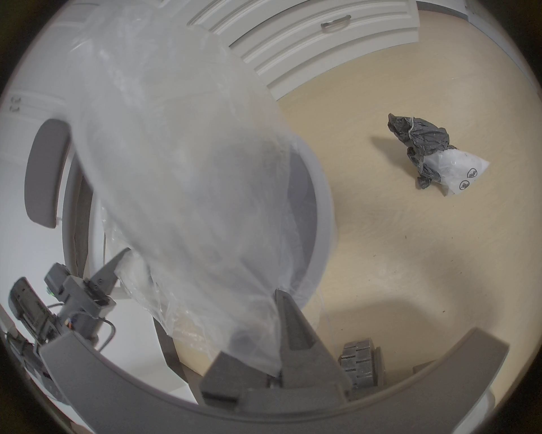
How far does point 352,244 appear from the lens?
0.928 ft

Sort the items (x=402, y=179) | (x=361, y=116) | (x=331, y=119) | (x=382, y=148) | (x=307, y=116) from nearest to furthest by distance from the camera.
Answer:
(x=402, y=179), (x=382, y=148), (x=361, y=116), (x=331, y=119), (x=307, y=116)

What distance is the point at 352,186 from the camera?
300mm

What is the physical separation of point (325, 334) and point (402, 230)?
0.286m

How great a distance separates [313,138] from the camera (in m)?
0.369

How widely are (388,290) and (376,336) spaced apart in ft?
0.355

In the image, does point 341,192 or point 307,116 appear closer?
point 341,192

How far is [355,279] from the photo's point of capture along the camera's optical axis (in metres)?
0.267

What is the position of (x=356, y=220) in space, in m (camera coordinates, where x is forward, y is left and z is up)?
(0.285, -0.183, -0.008)

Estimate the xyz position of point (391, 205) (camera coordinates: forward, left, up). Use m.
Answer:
(0.249, -0.248, 0.025)

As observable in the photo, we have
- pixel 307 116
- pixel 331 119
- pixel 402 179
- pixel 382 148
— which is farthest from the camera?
pixel 307 116

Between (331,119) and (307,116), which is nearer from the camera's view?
(331,119)

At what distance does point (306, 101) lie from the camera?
15.75 inches

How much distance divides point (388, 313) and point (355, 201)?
25.1 cm

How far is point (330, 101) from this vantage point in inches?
13.90

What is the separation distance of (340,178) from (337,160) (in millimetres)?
51

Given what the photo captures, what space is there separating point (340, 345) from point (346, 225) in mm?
282

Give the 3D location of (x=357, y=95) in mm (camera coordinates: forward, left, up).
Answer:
(308, -251, 350)

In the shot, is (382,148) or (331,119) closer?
(382,148)

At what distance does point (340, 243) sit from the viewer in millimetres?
298

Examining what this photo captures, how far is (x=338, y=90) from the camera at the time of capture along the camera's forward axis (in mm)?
342

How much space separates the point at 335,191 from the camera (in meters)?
0.319

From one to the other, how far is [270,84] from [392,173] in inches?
18.87
